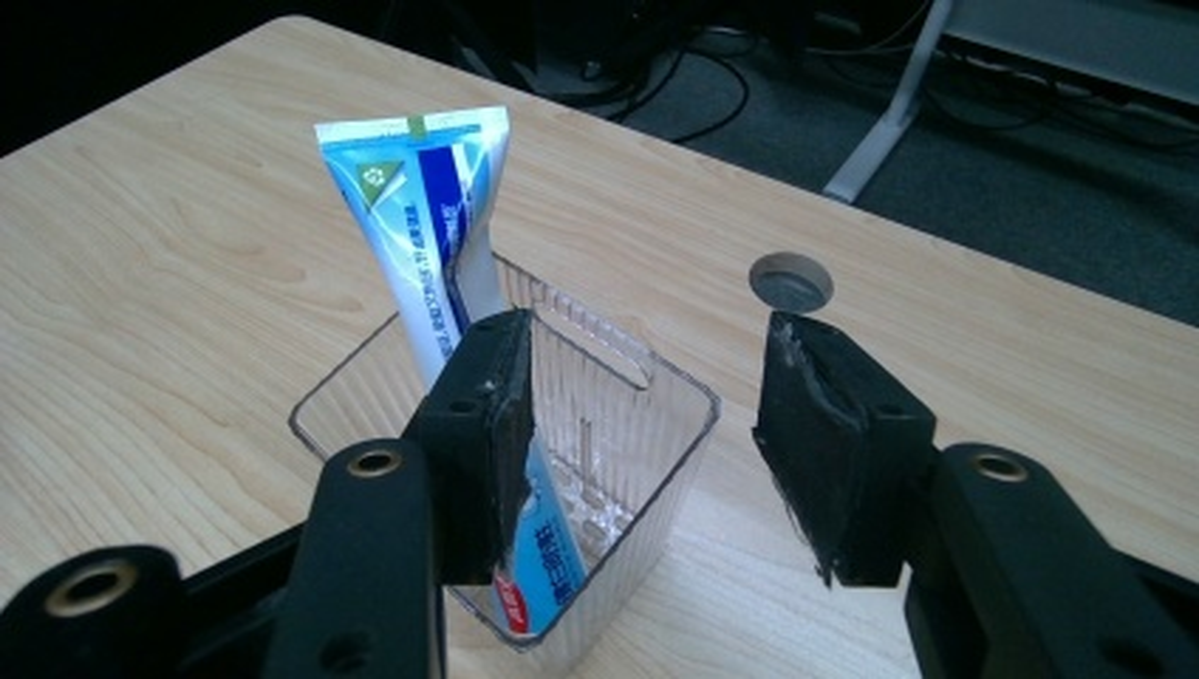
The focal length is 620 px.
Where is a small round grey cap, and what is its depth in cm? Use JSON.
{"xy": [787, 281], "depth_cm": 37.2}
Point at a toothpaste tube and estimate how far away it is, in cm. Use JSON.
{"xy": [445, 284], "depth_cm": 18.5}
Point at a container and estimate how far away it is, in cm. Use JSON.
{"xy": [566, 425], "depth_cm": 26.6}
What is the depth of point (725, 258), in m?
0.380
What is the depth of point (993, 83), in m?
1.621
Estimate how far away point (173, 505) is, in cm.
28.9
